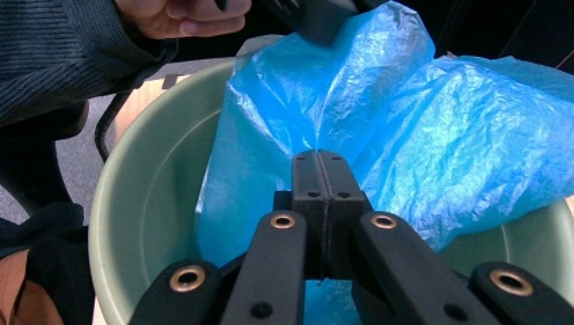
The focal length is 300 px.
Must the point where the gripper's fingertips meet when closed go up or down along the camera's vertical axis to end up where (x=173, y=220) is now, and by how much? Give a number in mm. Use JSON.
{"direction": "down", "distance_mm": 31}

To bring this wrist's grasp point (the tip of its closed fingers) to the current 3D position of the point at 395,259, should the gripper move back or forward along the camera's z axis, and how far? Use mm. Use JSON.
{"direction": "back", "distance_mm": 54}

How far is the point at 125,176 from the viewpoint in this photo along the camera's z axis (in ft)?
0.47

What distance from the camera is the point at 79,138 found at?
1.23 m

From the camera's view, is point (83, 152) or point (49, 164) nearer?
point (49, 164)

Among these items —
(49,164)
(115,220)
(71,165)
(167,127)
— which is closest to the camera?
(115,220)

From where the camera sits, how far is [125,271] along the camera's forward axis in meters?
0.13

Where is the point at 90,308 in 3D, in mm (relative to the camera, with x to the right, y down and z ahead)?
(-197, 147, 293)

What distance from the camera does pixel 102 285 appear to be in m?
0.12

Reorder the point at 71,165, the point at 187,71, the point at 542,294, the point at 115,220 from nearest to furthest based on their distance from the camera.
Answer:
the point at 542,294, the point at 115,220, the point at 71,165, the point at 187,71

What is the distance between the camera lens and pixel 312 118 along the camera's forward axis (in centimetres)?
15.2

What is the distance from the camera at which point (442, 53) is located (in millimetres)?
1428

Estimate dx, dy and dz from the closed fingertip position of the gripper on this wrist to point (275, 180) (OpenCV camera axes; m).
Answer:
(-0.014, 0.002, 0.026)

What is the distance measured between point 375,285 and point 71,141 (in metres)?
1.49

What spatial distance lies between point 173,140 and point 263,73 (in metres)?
0.07

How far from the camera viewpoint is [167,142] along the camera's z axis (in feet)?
0.59

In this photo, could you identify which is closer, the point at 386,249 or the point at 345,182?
the point at 386,249

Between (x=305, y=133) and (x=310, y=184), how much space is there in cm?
6.3

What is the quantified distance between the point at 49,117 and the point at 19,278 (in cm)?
17.8

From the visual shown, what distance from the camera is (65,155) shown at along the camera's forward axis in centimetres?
117.8

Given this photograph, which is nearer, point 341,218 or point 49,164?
point 341,218

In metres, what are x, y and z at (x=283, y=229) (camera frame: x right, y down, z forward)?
(-0.001, 0.016, 0.068)

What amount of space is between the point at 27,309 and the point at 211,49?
4.120ft

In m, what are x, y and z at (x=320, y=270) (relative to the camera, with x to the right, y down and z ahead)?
(0.009, 0.030, 0.081)

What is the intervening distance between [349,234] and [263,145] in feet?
0.25

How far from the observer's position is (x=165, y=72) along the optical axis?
1.53 m

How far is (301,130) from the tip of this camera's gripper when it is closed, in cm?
4.0
